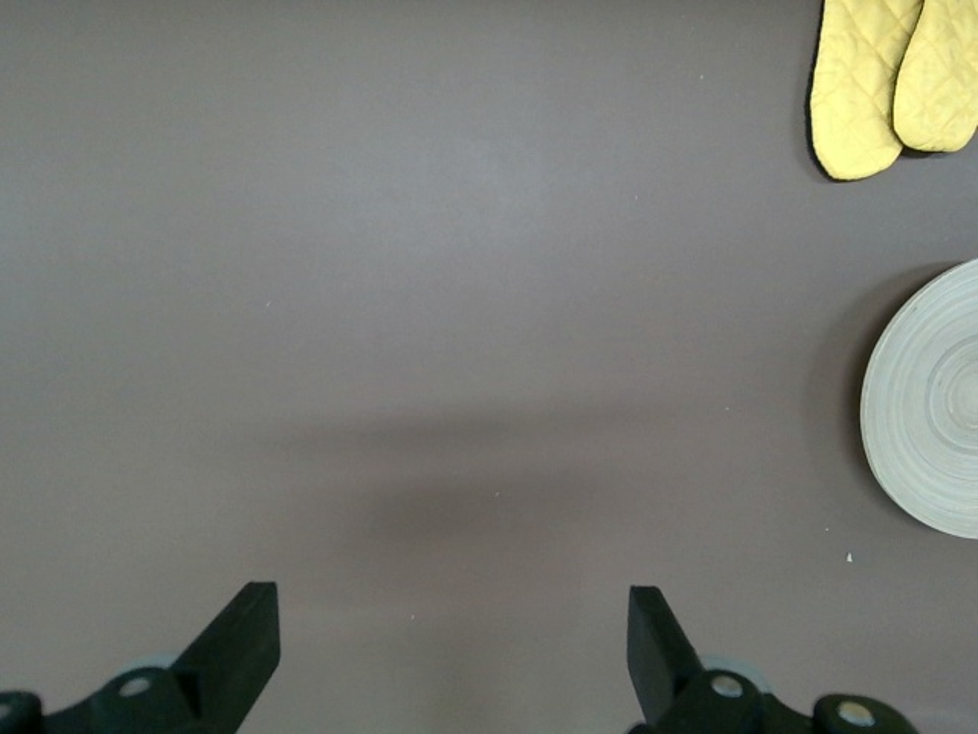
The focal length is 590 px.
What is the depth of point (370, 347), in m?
0.582
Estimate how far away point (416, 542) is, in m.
0.616
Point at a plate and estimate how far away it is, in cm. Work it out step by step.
Location: (919, 412)
Opposite edges: (919, 291), (919, 519)
Size in the image = 519 - 291 = 228 px
Physical size ≈ 23.7 cm
Depth = focal length × physical size / size in the image = 590 × 23.7 / 228 = 61.3 cm
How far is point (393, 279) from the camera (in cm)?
57.3
